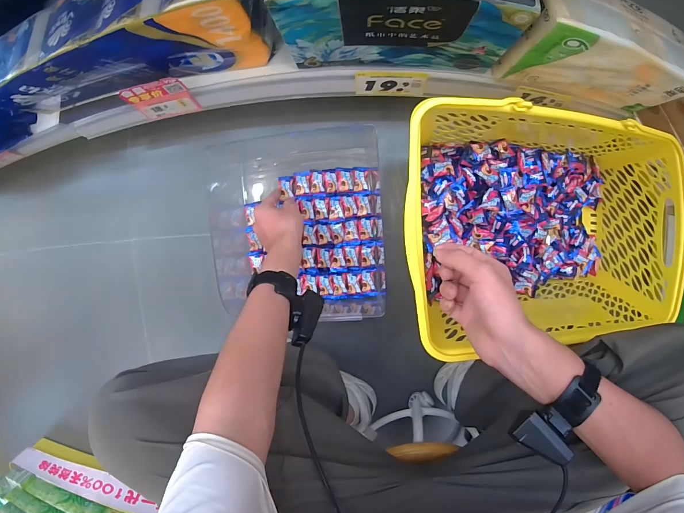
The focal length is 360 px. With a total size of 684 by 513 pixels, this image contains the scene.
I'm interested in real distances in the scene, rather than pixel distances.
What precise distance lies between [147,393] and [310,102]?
21.81 inches

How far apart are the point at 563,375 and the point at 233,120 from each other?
65.5 centimetres

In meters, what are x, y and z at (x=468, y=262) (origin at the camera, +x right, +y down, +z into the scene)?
(0.121, 0.004, 0.326)

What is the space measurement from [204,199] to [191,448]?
492mm

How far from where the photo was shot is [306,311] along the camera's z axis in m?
0.434

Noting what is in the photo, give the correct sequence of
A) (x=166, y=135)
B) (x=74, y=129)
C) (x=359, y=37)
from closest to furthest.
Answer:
(x=359, y=37) < (x=74, y=129) < (x=166, y=135)

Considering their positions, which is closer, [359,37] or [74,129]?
[359,37]

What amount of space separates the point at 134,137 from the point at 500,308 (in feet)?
2.318

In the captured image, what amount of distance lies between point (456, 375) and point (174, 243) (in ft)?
1.923

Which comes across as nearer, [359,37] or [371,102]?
[359,37]

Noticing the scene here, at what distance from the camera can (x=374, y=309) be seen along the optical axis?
0.630 m

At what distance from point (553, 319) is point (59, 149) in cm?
102.3

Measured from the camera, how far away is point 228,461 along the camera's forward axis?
22.9 centimetres

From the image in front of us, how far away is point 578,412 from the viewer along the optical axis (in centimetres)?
23.5

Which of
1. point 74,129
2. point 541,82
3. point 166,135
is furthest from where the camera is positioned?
point 166,135

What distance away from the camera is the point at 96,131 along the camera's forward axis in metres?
0.499

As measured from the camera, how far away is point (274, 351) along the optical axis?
1.122 ft

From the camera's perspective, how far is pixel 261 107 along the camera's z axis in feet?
2.041

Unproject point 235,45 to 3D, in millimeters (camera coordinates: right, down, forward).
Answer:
(-125, -268, 372)

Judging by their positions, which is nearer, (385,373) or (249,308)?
(249,308)

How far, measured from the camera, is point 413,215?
1.238 feet

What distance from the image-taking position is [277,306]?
37.7 cm

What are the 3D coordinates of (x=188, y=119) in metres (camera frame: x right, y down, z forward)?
(-0.294, -0.279, 0.616)
